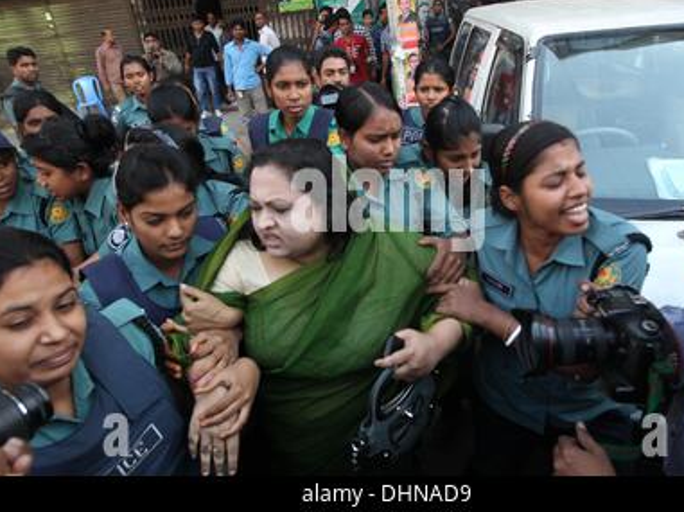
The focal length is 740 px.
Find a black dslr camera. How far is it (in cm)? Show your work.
Pixel: (607, 344)
Opposite edges: (523, 329), (679, 356)
Size in the image = √((679 − 523)² + (356 − 329)²) = 158 px
True size ≈ 26.8 cm
Distance = focal length × true size ÷ size in the image = 740 × 26.8 ÷ 158 = 125.5 cm
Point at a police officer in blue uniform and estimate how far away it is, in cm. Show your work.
Pixel: (546, 284)
Opposite edges: (528, 471), (550, 123)
Size in the image = √((550 − 528)² + (471 − 123)²) = 349 px
True size ≈ 71.4 cm
Distance = focal length × true size ÷ size in the image = 740 × 71.4 ÷ 349 = 151.4 cm
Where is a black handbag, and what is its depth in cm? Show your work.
Pixel: (394, 417)
Opposite edges: (370, 467), (403, 344)
Size in the image = √((403 − 370)² + (467 − 344)²) = 127 px
True size ≈ 25.0 cm
Distance = focal length × true size ÷ size in the image = 740 × 25.0 ÷ 127 = 145.7 cm
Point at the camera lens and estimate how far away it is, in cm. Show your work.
Pixel: (570, 342)
Opposite edges: (530, 338), (613, 342)
Size in the image = √((613 − 530)² + (342 − 338)²) = 83 px
True size ≈ 14.0 cm
Distance = focal length × true size ÷ size in the image = 740 × 14.0 ÷ 83 = 124.8 cm
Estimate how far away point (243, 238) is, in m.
1.45
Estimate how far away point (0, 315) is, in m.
1.17
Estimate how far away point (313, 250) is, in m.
1.43
